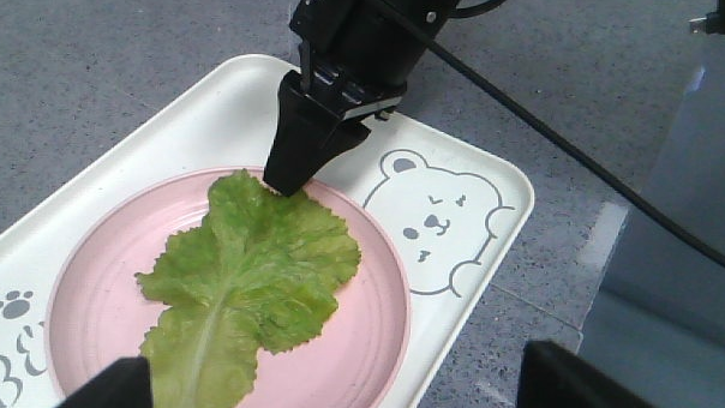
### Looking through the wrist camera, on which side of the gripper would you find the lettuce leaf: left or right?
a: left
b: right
a

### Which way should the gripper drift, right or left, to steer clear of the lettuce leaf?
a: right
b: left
a

